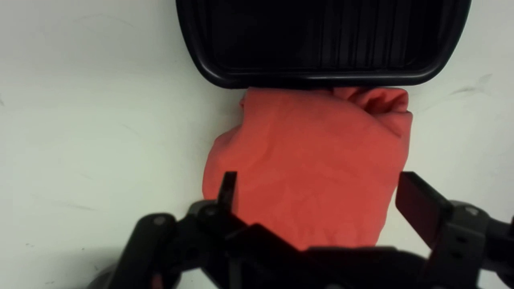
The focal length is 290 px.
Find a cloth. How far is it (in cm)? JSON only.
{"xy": [315, 151], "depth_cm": 24.7}
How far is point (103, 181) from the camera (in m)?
0.32
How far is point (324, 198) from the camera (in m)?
0.27
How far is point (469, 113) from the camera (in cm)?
32.2
